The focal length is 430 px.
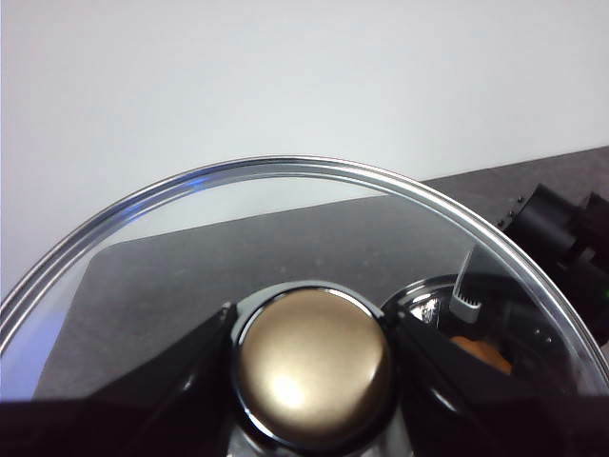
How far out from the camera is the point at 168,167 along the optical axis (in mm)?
820

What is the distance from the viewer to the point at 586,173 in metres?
0.884

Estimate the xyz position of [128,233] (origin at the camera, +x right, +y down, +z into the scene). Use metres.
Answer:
(-0.377, 0.010, 0.894)

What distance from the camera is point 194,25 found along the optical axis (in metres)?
0.702

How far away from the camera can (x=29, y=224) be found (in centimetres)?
83.7

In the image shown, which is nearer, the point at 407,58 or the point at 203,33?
the point at 203,33

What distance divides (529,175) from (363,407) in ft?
3.059

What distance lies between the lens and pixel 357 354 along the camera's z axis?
104 millimetres

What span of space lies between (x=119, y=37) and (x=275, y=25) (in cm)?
25.1

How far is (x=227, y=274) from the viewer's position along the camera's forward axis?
30.19 inches

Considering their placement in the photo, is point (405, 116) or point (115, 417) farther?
point (405, 116)

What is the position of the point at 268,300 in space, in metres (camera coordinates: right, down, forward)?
(-0.011, 0.019, 0.113)

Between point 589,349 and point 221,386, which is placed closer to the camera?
point 221,386

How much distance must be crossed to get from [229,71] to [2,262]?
60.3 cm

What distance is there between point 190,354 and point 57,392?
2.078ft

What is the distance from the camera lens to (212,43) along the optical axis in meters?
0.722

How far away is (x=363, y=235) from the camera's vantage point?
2.647 feet

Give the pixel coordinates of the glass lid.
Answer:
[285, 170]
